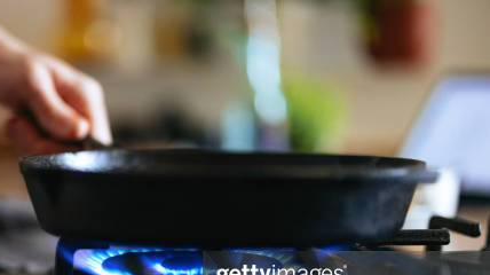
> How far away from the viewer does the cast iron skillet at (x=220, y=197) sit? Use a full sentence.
Along the camera's viewing axis, the cast iron skillet at (x=220, y=197) is 63.6 centimeters out.
